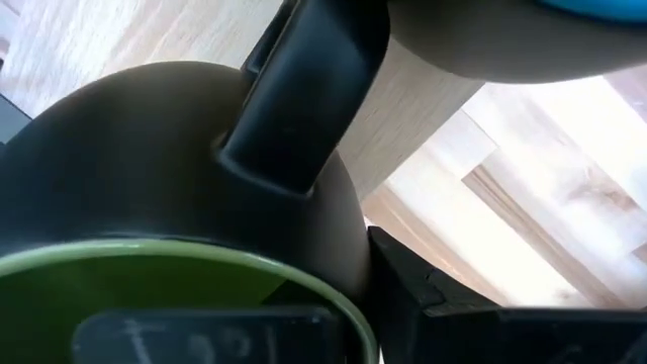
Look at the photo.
1. how far away is point (522, 105) from the camera in this shot
Answer in meters. Answer in a sentence.
The estimated depth of point (522, 105) from the camera is 0.273 meters.
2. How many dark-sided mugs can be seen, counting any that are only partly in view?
Two
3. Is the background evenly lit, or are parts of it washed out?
Parts of the pale background are washed out by bright light.
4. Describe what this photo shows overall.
A dark mug with a green inside and a black handle is seen very close up, with part of another dark mug with a blue inside at the top right. Behind them are pale wood-grain surfaces. Dark parts of the gripper reach in along the bottom edge.
5. Point (611, 223) and the spot located at (302, 91): which of them is farther from the lens? Answer in a sentence.
For point (611, 223) versus the spot located at (302, 91), the deeper object is point (611, 223).
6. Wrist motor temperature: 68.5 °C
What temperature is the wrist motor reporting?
68.5 °C
